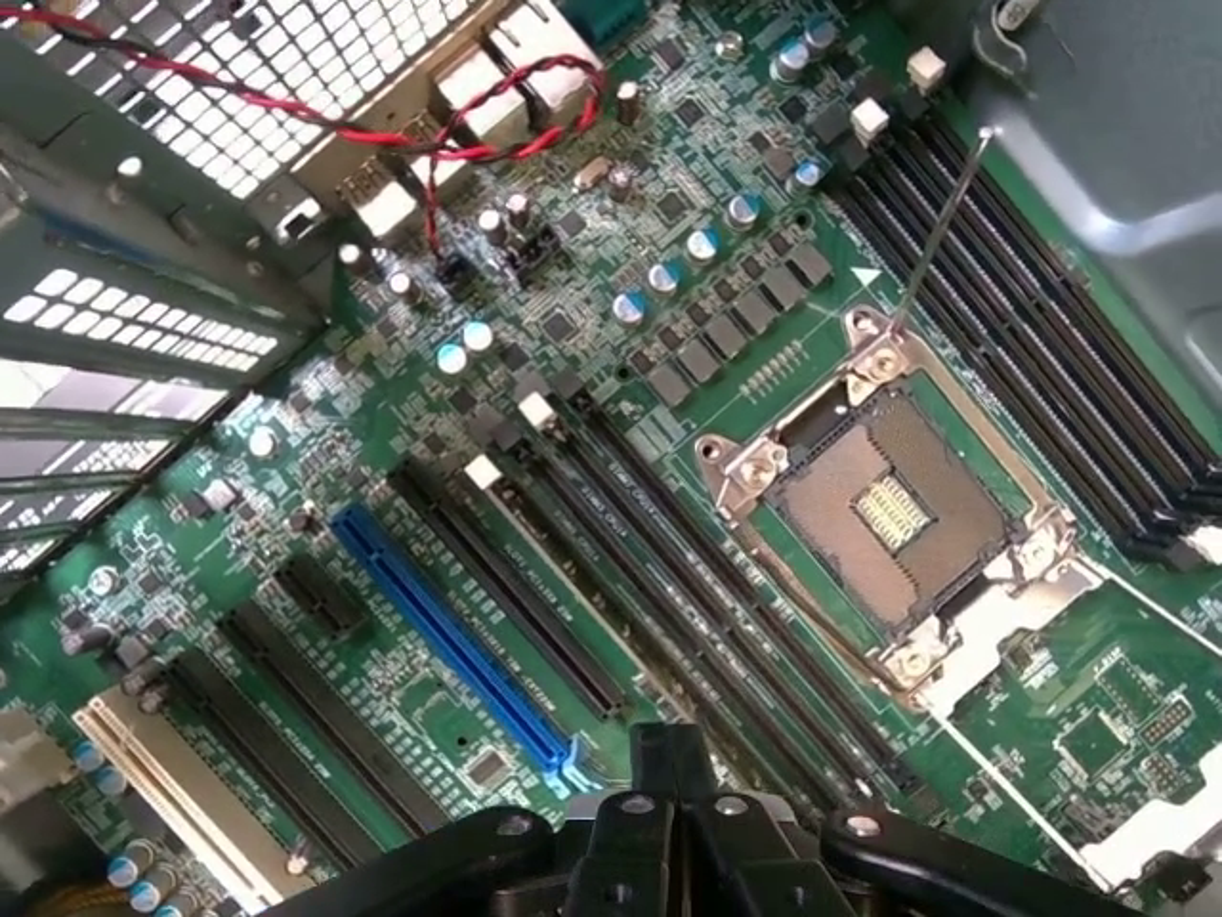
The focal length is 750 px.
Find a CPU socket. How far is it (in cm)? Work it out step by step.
Location: (886, 507)
Endpoints: (799, 402), (1002, 642)
Size in pixels = √((1002 - 799)² + (642 - 402)²) = 314 px
Actual size ≈ 8.7 cm
Depth = focal length · actual size / size in pixels = 750 · 8.7 / 314 = 20.8 cm
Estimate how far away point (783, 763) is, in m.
0.213
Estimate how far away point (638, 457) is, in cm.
20.6
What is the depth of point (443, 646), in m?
0.202
